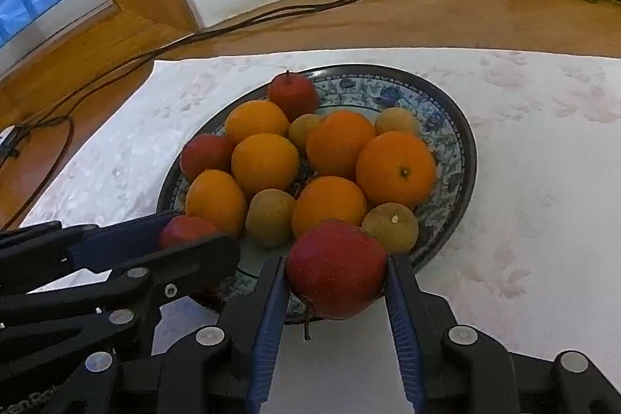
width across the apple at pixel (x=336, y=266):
2.7 cm
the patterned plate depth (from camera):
23.8 cm
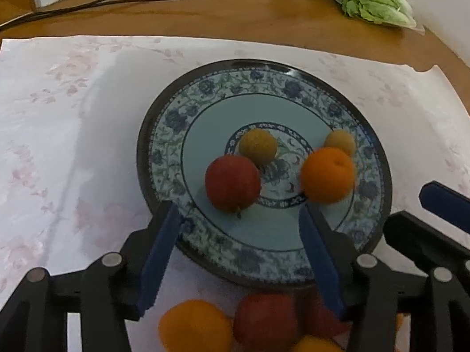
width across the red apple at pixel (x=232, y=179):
3.0 cm
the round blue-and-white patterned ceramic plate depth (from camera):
18.9 cm
